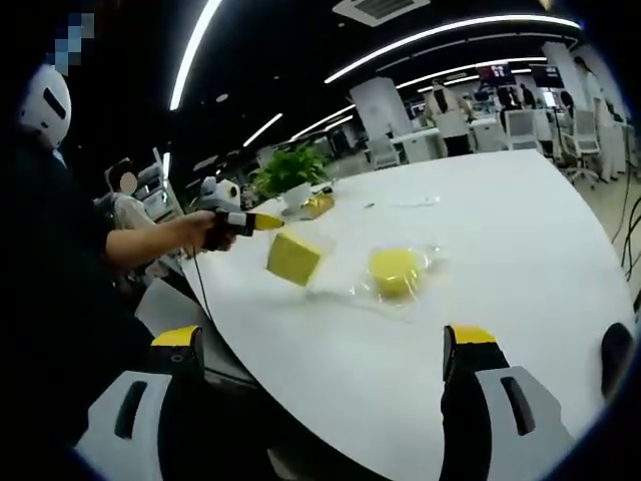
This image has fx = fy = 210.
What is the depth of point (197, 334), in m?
0.09
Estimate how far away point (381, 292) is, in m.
0.33
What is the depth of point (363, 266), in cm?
42.0
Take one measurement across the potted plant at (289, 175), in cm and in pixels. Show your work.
Real size ≈ 32.5 cm
Opposite edges: (269, 196), (315, 150)
Size in the image = √((315 − 269)² + (196 − 150)²) = 65 px
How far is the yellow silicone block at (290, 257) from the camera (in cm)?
36.2
